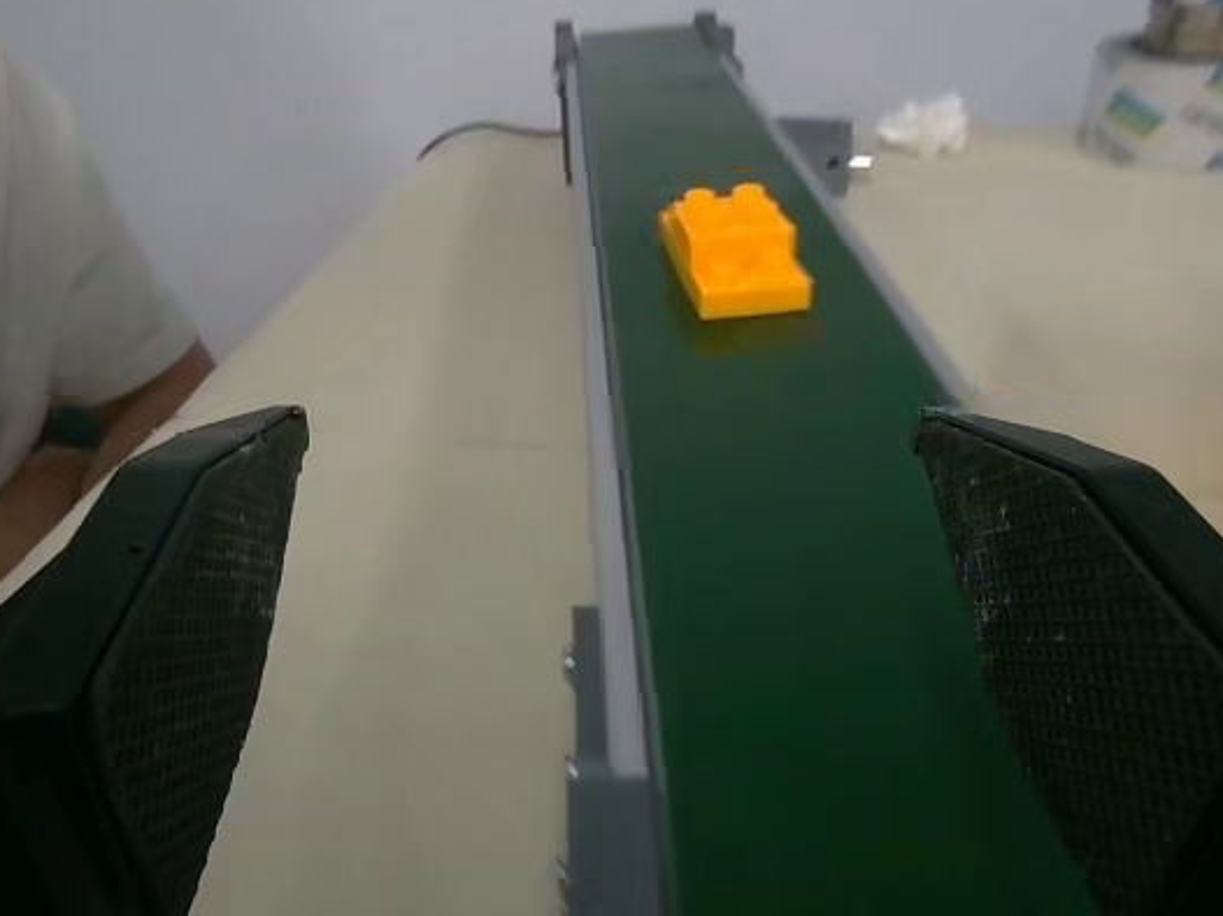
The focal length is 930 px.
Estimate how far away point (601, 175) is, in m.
0.39
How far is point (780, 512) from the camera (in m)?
0.19
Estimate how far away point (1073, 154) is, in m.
0.58
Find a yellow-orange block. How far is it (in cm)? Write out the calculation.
Position in the image: (731, 242)
Edge pixels: (677, 271), (793, 234)
Size in pixels = sqrt((793 - 677)**2 + (271 - 234)**2) = 122 px
Physical size ~ 3.5 cm
Distance = focal length * physical size / size in pixels = 930 * 3.5 / 122 = 26.7 cm
